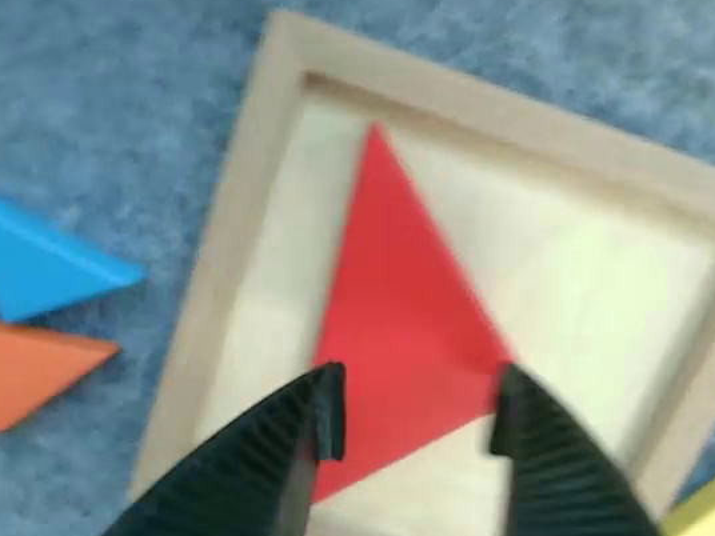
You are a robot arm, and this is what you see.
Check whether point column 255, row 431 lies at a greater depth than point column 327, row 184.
No.
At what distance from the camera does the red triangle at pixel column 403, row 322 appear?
0.132 m.
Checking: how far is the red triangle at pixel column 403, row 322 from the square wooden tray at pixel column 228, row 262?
0.040 m.
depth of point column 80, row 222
0.143 m.
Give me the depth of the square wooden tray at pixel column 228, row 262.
0.132 m.
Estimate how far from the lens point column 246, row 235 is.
0.130 m.
